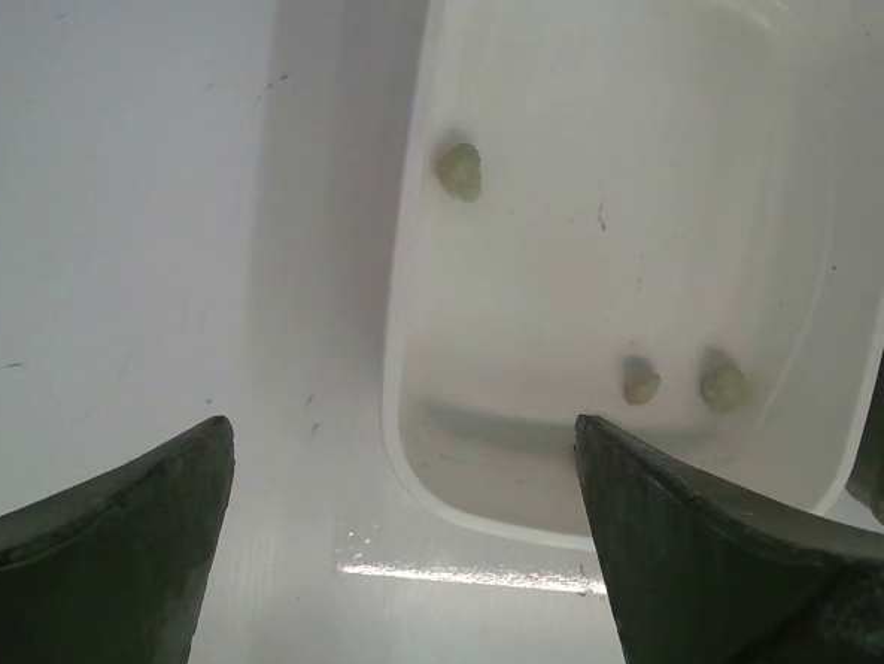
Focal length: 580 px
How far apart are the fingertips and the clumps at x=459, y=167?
about 231 mm
